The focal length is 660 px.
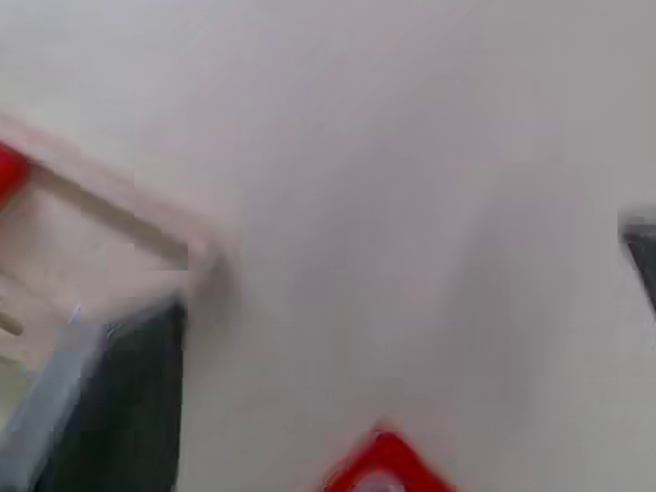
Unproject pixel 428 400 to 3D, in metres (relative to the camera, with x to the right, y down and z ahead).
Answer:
(0.025, 0.038, 0.163)

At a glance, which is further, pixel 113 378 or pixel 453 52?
pixel 453 52

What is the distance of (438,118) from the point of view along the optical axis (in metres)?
0.203

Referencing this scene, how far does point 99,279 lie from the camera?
0.179 m

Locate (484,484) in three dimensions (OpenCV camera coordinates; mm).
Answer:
(36, 55, 151)

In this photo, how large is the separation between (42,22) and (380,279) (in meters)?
0.144

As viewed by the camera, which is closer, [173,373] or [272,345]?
[173,373]

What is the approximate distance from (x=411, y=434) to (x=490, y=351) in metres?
0.030

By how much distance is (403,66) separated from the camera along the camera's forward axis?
0.698ft

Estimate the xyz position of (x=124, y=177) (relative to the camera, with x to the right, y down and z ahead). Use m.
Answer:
(-0.060, -0.020, 0.195)

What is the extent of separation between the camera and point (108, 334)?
0.265 ft

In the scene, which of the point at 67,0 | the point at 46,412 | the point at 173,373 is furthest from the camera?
the point at 67,0

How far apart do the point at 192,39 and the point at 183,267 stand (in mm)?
84

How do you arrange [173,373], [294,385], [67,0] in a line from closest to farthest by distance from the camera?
[173,373]
[294,385]
[67,0]

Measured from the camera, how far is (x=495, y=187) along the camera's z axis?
0.625 feet

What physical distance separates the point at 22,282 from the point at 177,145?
59 millimetres

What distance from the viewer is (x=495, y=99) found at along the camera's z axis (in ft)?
0.663

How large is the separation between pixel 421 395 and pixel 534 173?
0.241 ft

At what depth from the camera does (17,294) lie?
173 millimetres

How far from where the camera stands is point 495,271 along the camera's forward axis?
18.0 centimetres

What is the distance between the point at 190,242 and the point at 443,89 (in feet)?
0.299

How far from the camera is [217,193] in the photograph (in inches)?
7.64

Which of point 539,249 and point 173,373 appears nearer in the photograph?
point 173,373
